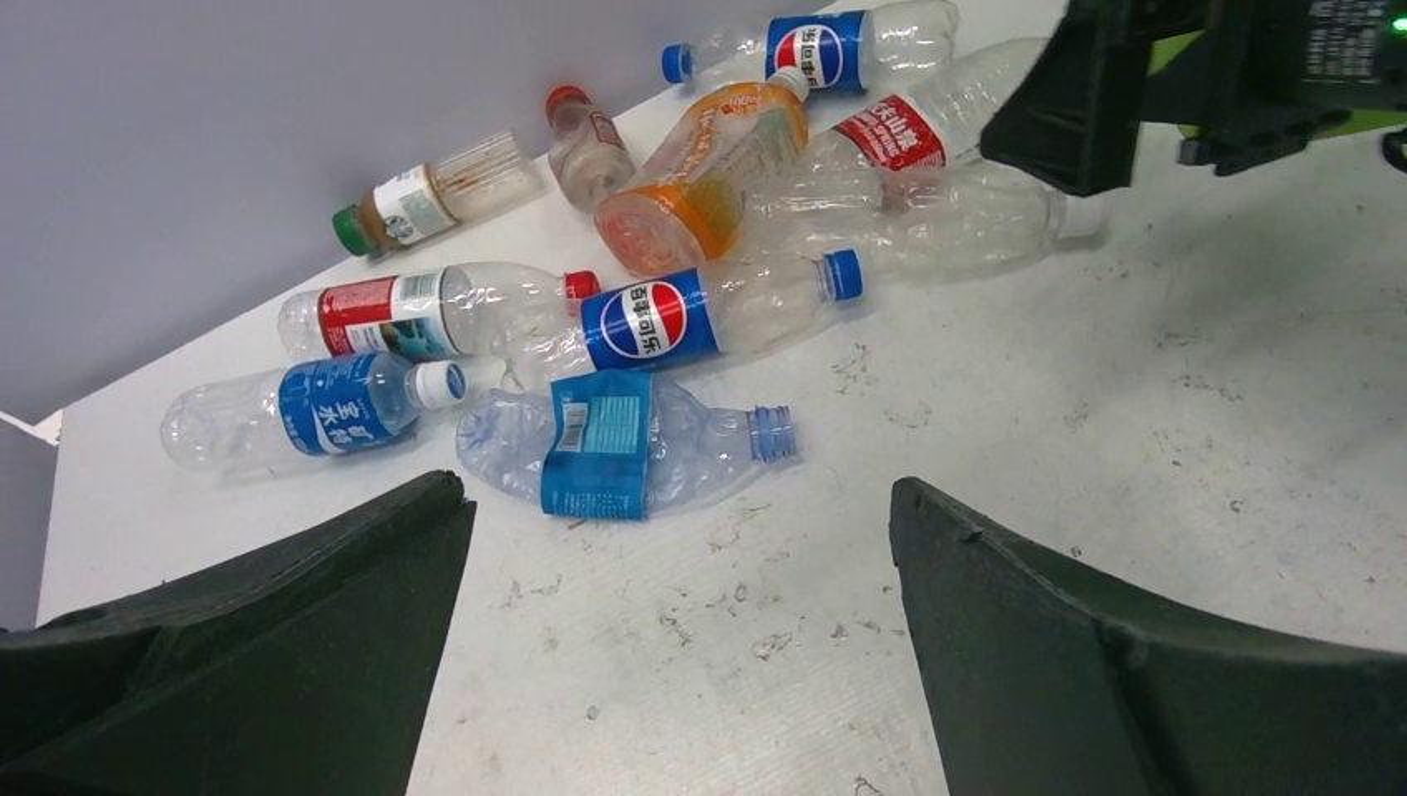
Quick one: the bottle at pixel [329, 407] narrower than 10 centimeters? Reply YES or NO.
YES.
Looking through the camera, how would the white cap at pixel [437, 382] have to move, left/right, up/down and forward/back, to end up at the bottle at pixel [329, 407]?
Left: 6.9 centimeters / down: 1.6 centimeters / back: 0.6 centimeters.
